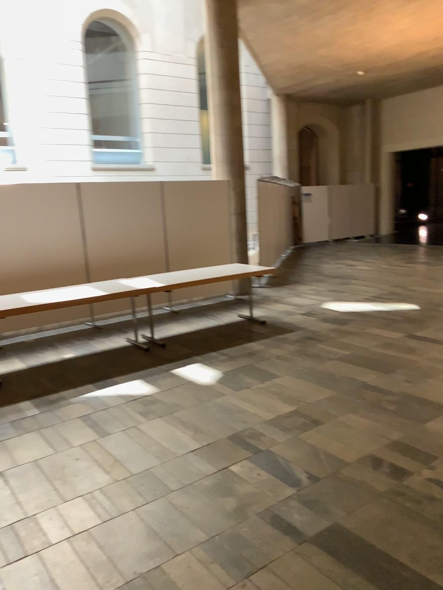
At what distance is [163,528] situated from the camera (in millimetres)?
2416

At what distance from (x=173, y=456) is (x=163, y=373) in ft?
5.32

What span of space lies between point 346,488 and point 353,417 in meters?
0.89

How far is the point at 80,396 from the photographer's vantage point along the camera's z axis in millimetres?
4199

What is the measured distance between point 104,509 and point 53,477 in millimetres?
518

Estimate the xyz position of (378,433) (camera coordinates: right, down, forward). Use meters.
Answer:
(1.04, 0.95, 3.22)

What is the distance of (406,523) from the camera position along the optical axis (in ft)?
7.70

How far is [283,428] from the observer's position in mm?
3367

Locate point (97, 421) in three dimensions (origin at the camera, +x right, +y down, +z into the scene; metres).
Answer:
(-0.93, 1.00, 3.67)

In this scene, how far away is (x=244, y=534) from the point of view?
233 centimetres

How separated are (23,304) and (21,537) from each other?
2.63 m

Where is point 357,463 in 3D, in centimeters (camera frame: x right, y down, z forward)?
(80, 103, 288)

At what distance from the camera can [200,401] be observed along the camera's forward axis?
395 centimetres

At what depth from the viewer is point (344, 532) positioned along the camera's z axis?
2303mm

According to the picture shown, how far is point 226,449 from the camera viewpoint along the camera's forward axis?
3.15 metres

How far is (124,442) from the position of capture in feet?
10.9
